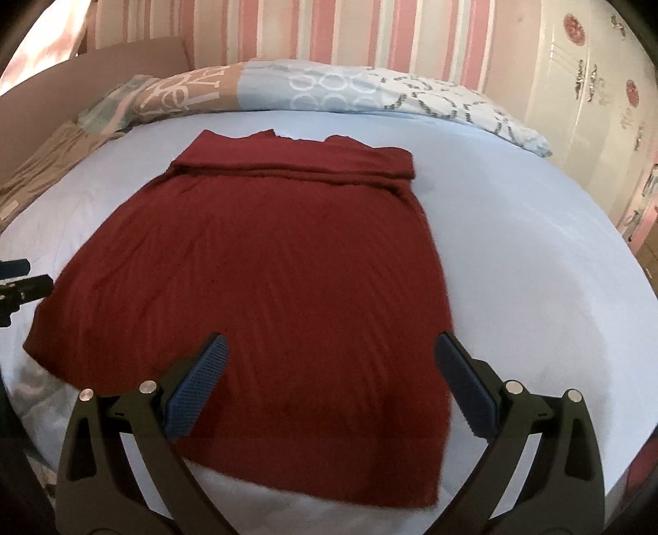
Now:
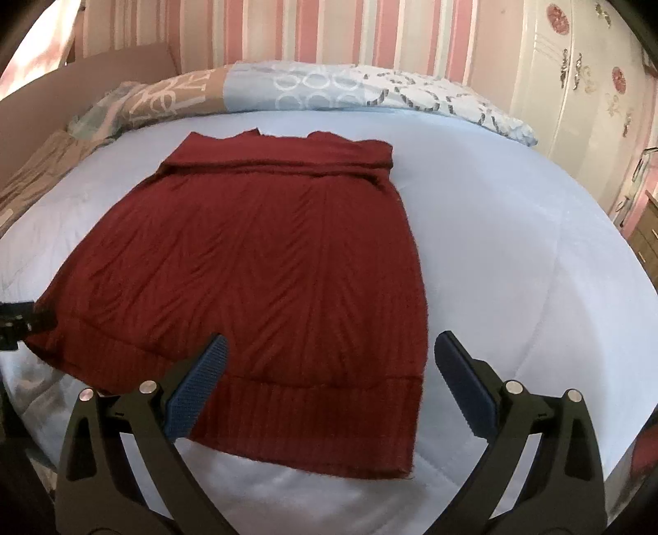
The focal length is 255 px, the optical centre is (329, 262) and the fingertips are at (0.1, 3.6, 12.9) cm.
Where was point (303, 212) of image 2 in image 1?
[321, 223]
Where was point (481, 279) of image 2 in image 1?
[504, 300]
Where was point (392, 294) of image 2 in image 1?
[415, 315]
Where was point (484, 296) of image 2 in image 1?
[507, 318]
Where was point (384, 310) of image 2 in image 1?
[408, 331]
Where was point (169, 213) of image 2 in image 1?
[179, 217]
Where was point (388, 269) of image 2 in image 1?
[412, 289]
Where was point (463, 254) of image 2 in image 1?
[486, 274]
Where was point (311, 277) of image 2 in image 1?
[331, 295]
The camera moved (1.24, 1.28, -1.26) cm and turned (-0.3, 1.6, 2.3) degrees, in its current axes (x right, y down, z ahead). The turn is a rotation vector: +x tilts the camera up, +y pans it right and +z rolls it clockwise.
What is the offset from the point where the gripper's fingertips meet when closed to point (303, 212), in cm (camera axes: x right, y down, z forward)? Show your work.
Same point in image 1: (321, 223)
Lens distortion: too large to triangulate
Estimated depth ≈ 26.4 cm
Right of the camera = (x - centre x) * depth / focal length = (303 - 329) * 26.4 / 255 = -2.7 cm
Down from the camera = (y - centre y) * depth / focal length = (212 - 262) * 26.4 / 255 = -5.2 cm
Offset = (right, down, depth) - fingertips = (-2.7, -5.2, 26.4) - (0.1, 3.6, 12.9) = (-2.8, -8.8, 13.5) cm
Between the fingers? no
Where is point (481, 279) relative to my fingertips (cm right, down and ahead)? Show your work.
Same point in image 1: (504, 300)
Lens distortion: too large to triangulate
Estimated depth ≈ 22.1 cm
Right of the camera ≈ 15.3 cm
Down from the camera ≈ 1.6 cm
Offset = (right, down, depth) - fingertips = (15.3, 1.6, 22.1) - (0.1, 3.6, 12.9) = (15.2, -2.0, 9.2) cm
Between the fingers? no
